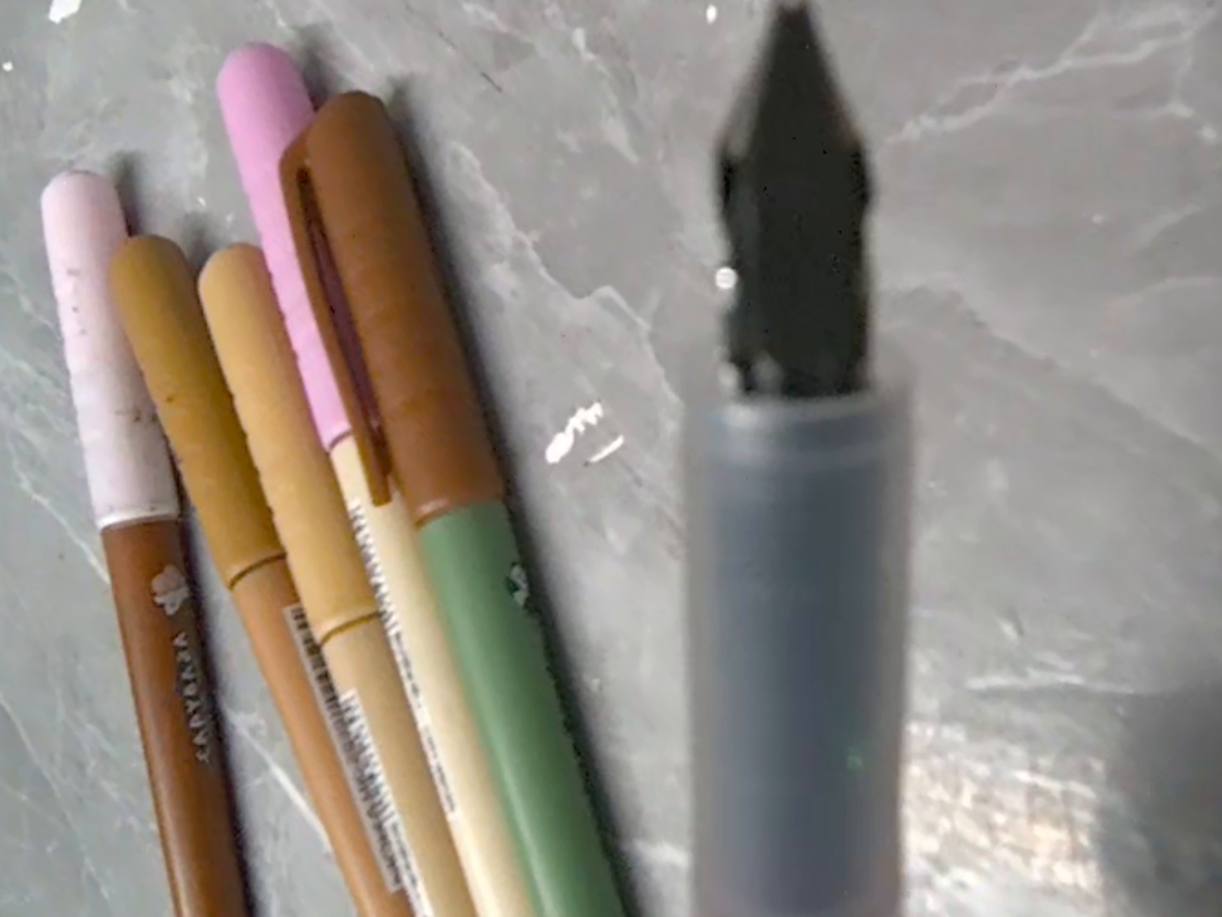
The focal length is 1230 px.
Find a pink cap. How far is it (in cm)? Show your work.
Position in the image: (123, 438)
Edge pixels: (71, 170), (138, 521)
Apparent span = sqrt((138 - 71)^2 + (521 - 170)^2) = 357 px
Actual span ≈ 5.8 cm
Distance from the camera = focal length * actual span / apparent span = 1230 * 5.8 / 357 = 20.0 cm
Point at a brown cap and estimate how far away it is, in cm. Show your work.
Position in the image: (355, 209)
Edge pixels: (319, 109), (446, 511)
Apparent span = sqrt((446 - 319)^2 + (511 - 109)^2) = 422 px
Actual span ≈ 5.6 cm
Distance from the camera = focal length * actual span / apparent span = 1230 * 5.6 / 422 = 16.3 cm
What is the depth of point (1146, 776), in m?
0.12
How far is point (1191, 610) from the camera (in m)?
0.12
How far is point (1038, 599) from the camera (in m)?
0.13
